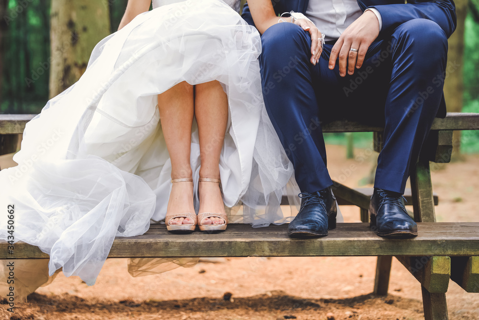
Prompt: the black leather dress shoe seen at 390,216 how wide
A. 0.11m B. 0.02m C. 0.05m D. 0.01m
Response: A

